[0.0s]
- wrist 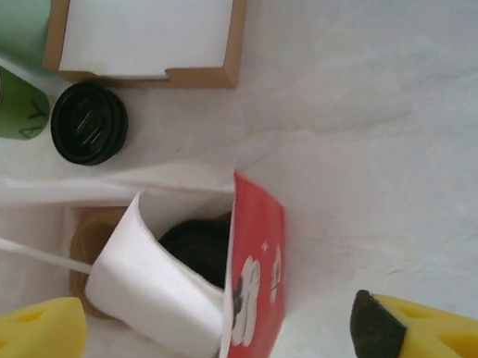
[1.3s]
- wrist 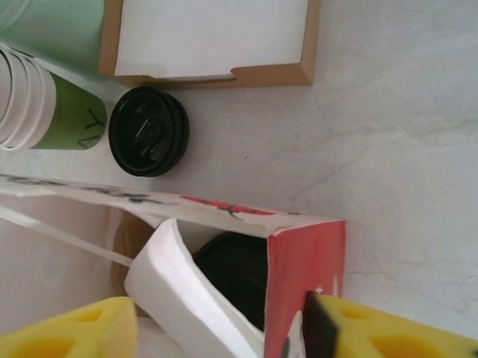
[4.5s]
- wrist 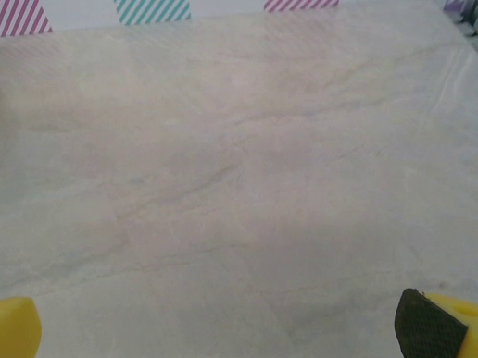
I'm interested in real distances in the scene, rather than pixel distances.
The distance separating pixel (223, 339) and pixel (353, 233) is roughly 10.6 centimeters.
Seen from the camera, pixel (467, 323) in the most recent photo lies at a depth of 7.5 centimeters.
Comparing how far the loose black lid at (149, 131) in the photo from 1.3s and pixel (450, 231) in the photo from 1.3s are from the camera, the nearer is pixel (450, 231) in the photo from 1.3s.
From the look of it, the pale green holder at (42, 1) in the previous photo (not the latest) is 30.0 centimeters from the camera.
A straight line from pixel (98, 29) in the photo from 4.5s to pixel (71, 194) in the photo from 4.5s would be 26.1 centimeters long.
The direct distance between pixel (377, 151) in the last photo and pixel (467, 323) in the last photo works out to 22.5 centimeters.
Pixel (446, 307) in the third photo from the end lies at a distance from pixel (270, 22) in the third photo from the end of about 32.1 centimeters.
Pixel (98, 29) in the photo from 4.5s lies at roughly 43.6 centimeters from the camera.
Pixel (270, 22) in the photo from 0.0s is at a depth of 38.9 centimeters.
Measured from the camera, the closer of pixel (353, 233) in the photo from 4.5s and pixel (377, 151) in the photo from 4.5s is pixel (353, 233) in the photo from 4.5s.
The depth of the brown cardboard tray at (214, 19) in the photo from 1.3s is 32.6 centimeters.
